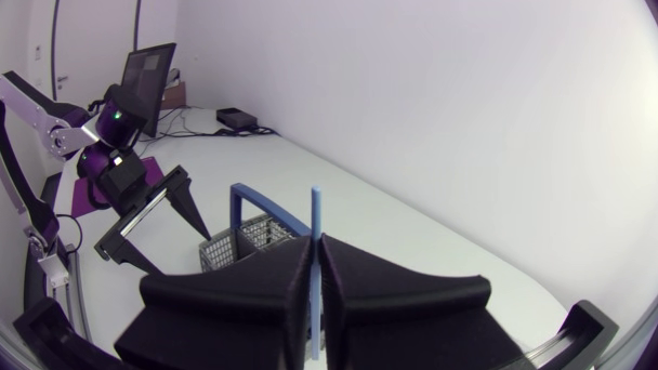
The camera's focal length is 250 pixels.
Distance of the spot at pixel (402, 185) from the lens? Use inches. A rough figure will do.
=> Approximately 30 inches
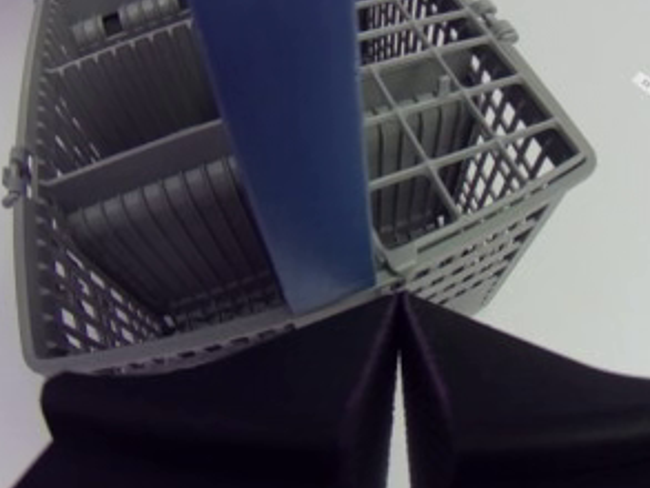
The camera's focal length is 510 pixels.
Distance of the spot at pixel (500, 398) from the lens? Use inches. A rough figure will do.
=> Approximately 2 inches
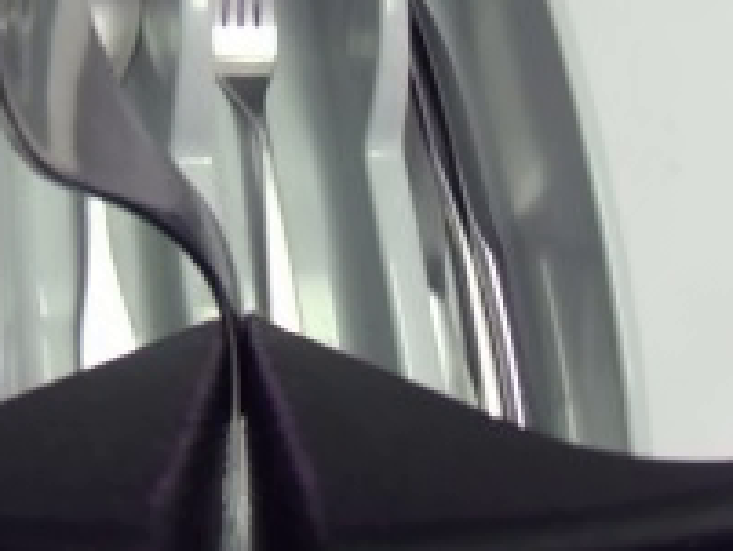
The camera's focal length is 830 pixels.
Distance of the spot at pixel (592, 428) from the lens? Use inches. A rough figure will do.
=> Approximately 11 inches
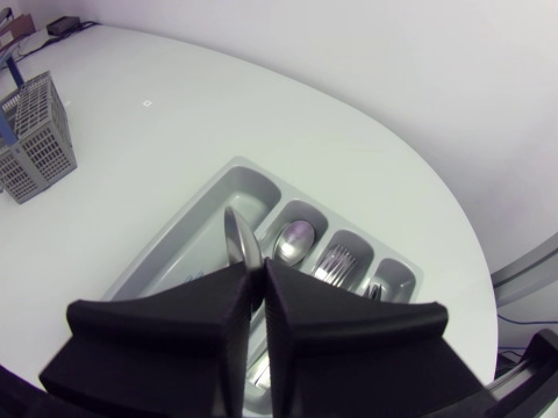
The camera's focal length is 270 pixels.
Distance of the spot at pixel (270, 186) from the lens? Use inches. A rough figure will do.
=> Approximately 13 inches
